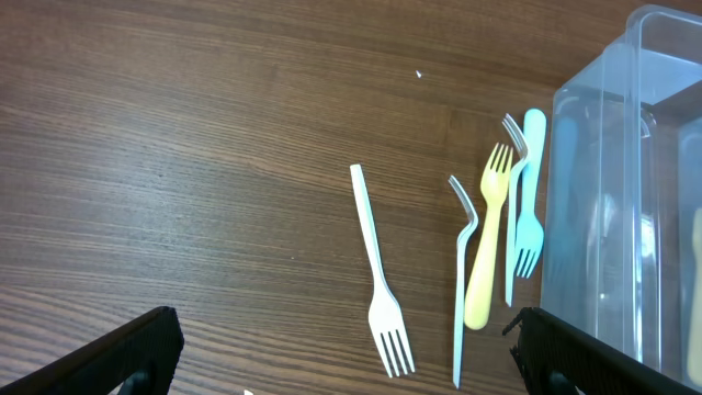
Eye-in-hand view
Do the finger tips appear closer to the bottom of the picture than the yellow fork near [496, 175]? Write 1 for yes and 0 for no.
1.
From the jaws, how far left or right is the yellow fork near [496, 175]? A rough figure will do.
Centering the tool tip on the yellow fork near [496, 175] calls for a sideways translation of 13 cm to the right.
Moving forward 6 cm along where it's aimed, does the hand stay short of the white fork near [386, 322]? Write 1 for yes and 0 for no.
1
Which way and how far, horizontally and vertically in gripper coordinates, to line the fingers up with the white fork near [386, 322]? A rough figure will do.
Aligning the claw with the white fork near [386, 322] in the gripper frame takes 3 cm to the right and 14 cm down.
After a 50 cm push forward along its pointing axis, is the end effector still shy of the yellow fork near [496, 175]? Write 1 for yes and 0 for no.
0
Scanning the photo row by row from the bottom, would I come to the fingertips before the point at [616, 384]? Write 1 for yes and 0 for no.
0.
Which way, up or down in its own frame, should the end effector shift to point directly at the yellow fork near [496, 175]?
To aim directly at the yellow fork near [496, 175], the end effector must shift, in its own frame, down.
